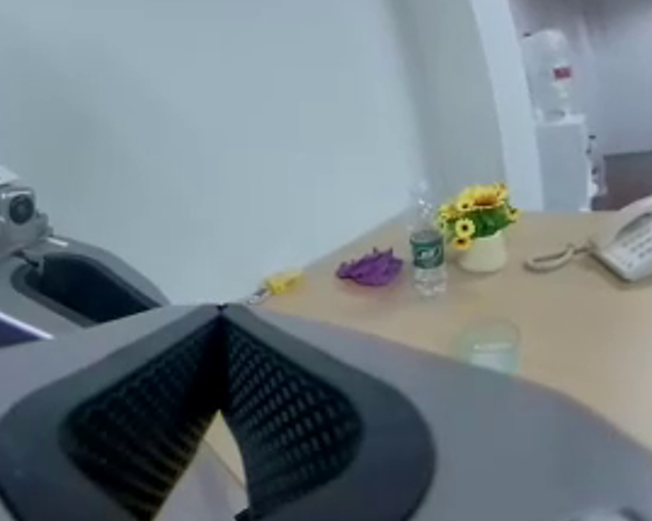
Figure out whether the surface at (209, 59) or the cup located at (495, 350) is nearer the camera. the cup located at (495, 350)
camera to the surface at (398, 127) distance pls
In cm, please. around 125.1 cm
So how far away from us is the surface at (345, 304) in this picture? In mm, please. around 813 mm
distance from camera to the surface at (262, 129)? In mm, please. around 864 mm
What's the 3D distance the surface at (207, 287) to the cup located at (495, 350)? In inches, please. around 23.6 in
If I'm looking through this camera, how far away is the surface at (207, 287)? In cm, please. around 83.6 cm
